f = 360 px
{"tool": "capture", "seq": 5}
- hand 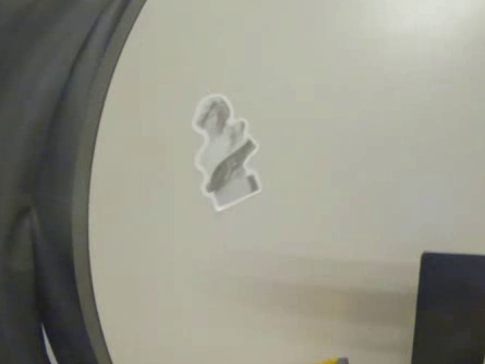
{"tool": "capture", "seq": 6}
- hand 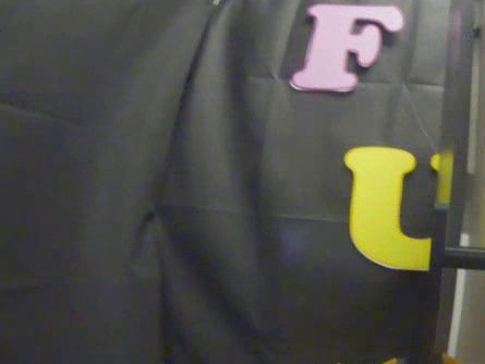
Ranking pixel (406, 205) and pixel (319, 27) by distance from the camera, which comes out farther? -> pixel (319, 27)
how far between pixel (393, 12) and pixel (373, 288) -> 25.8 inches
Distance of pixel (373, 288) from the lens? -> 23.5 inches
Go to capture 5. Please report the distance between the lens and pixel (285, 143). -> 6.7 inches
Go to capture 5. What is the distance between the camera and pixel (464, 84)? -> 5.4 inches
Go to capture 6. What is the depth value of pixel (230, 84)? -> 30.2 inches
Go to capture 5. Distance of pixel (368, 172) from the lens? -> 6.0 inches
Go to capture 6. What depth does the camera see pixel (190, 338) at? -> 31.0 inches
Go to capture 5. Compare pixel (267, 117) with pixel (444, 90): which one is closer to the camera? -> pixel (444, 90)
